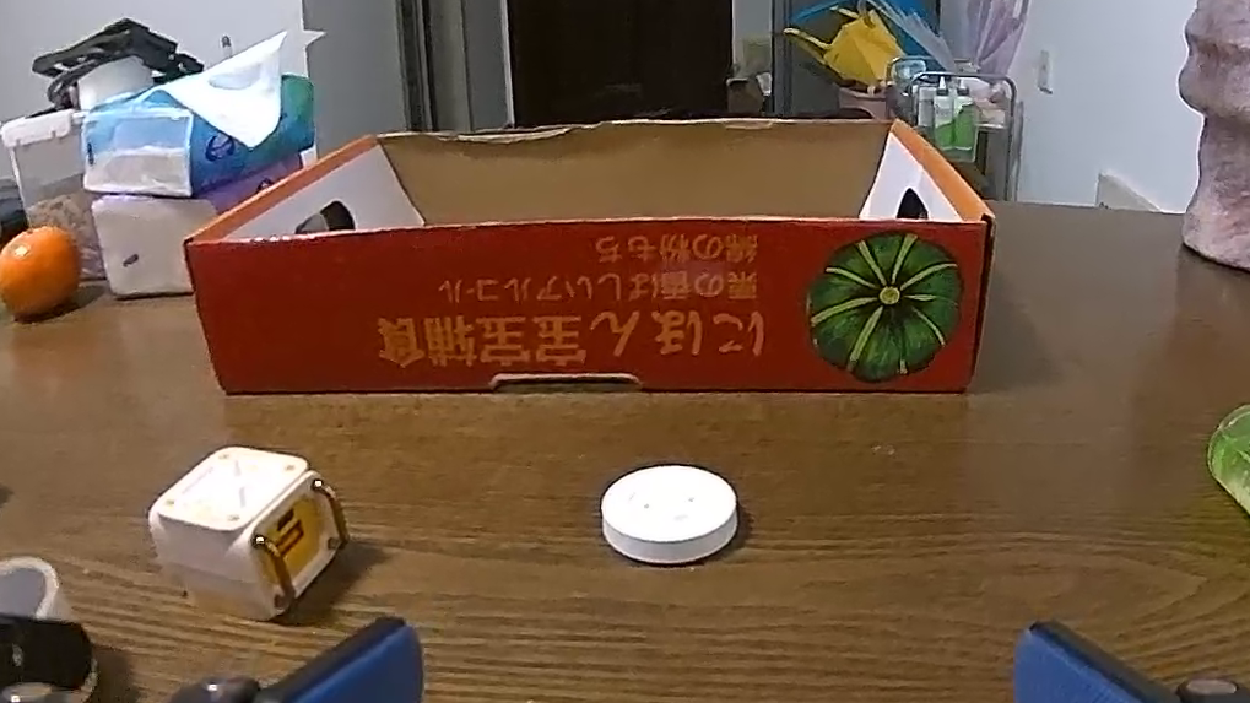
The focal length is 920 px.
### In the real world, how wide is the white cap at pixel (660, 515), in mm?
40 mm

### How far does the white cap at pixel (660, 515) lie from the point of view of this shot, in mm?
266 mm

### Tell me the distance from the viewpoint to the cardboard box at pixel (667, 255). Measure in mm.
327 mm

